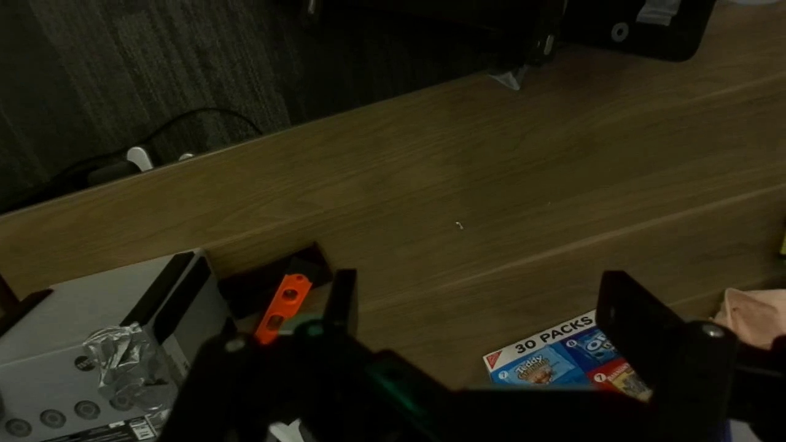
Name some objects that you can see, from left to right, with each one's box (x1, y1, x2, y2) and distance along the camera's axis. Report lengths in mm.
1. crumpled clear plastic wrap: [83, 323, 177, 413]; 442 mm
2. orange level tool: [254, 273, 313, 345]; 636 mm
3. pink cloth: [714, 289, 786, 349]; 705 mm

